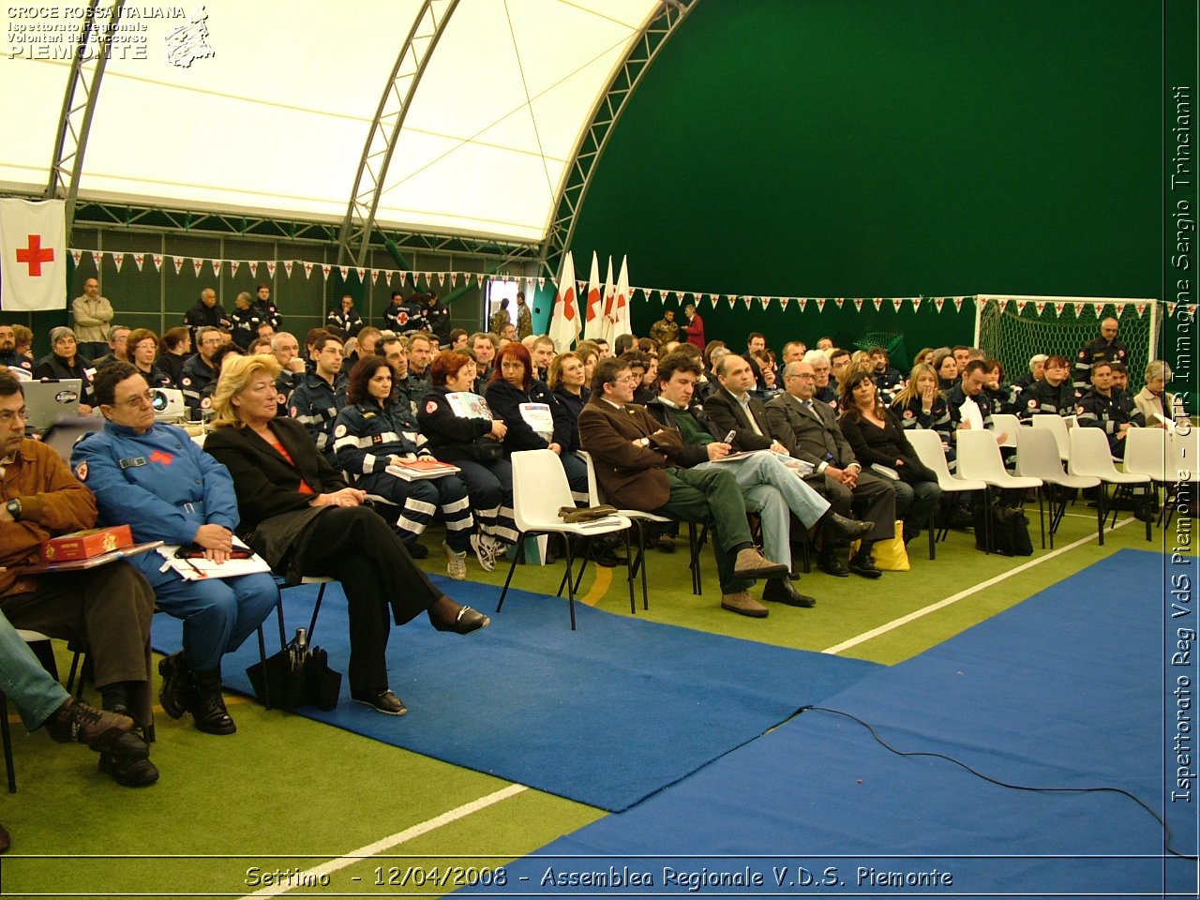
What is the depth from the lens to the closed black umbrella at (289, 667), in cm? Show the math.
Opposite edges: (283, 647), (331, 710)
Actual size across the view ≈ 27.8 cm
Size in pixels = √((331 − 283)² + (710 − 647)²) = 79 px
Focal length ≈ 1120 px
Distance from the camera = focal length × actual size ÷ size in pixels = 1120 × 27.8 ÷ 79 = 394.1 cm
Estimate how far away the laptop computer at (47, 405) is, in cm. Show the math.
Opposite edges: (25, 403), (80, 403)
Actual size across the view ≈ 21.9 cm
Size in pixels = 80 − 25 = 55 px
Distance from the camera = focal length × actual size ÷ size in pixels = 1120 × 21.9 ÷ 55 = 446.0 cm
